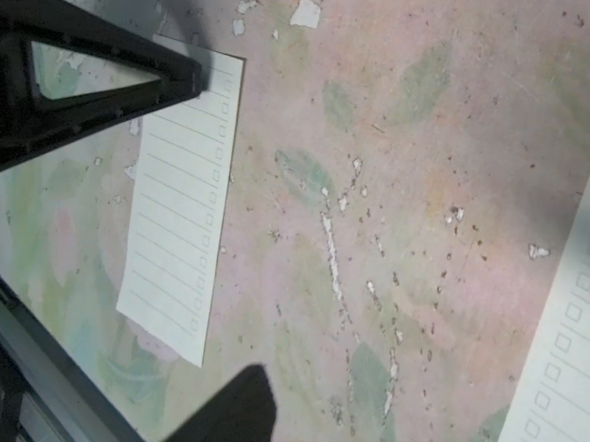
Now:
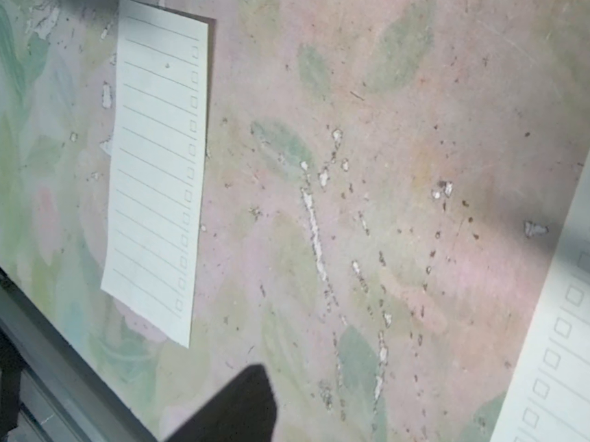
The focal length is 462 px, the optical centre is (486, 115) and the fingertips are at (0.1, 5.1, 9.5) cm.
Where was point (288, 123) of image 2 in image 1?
[311, 152]
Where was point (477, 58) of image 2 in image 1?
[488, 97]
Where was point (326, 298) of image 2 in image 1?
[340, 317]
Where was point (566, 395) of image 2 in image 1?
[565, 406]
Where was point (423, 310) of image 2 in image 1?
[433, 328]
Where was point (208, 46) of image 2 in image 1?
[240, 80]
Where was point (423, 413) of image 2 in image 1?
[430, 427]
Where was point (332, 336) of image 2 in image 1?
[345, 353]
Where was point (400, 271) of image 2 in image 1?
[412, 290]
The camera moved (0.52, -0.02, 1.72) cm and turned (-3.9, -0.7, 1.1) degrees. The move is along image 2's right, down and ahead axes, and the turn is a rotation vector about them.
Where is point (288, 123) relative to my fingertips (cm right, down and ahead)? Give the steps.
Same point in image 1: (311, 152)
Lens distortion: small
Corrected for the turn = (311, 152) rotated by (3.9, 0.7, -1.1) degrees = (318, 124)
Shift in x = 318 - 288 = 30 px
Pixels from centre = 318 - 486 = -168 px
Depth = (focal length × move right - pixels from centre × move ahead) / shift = (462 × 0.52 - (-168) × 1.72) / 30 = (240.24 - (-288.96)) / 30 = 529.2 / 30 = 17.6 cm
Right of the camera = (x - centre x) × depth / focal length = (288 - 486) × 17.6 / 462 = -7.5 cm
Down from the camera = (y - centre y) × depth / focal length = (123 - 115) × 17.6 / 462 = 0.3 cm
From the fingertips = (right, down, depth) - fingertips = (-7.5, 0.3, 17.6) - (0.1, 5.1, 9.5) = (-7.6, -4.8, 8.1) cm
Is that point where the fingertips would close? no
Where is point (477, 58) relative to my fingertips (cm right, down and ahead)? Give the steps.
Same point in image 1: (488, 97)
Lens distortion: small
Corrected for the turn = (488, 97) rotated by (3.9, 0.7, -1.1) degrees = (493, 65)
Shift in x = 493 - 477 = 16 px
Pixels from centre = 493 - 486 = 7 px
Depth = (focal length × move right - pixels from centre × move ahead) / shift = (462 × 0.52 - 7 × 1.72) / 16 = (240.24 - 12.04) / 16 = 228.2 / 16 = 14.3 cm
Right of the camera ≈ -0.3 cm
Down from the camera ≈ -1.6 cm
From the fingertips = (right, down, depth) - fingertips = (-0.3, -1.6, 14.3) - (0.1, 5.1, 9.5) = (-0.4, -6.7, 4.8) cm
Is that point where the fingertips would close? no
